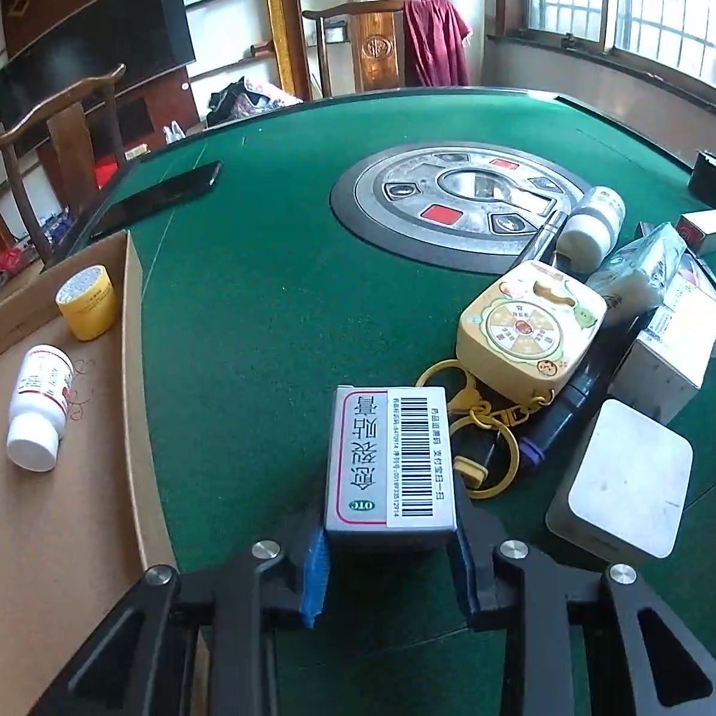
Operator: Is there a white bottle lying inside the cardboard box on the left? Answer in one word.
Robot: Yes
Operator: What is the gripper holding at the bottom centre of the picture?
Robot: It is a small medicine box with a barcode and Chinese writing on it.
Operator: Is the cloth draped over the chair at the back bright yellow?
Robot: No, it is dark red.
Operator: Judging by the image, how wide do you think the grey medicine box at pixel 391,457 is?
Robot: 3.2 cm
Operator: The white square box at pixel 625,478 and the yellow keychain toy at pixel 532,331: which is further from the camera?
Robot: the yellow keychain toy
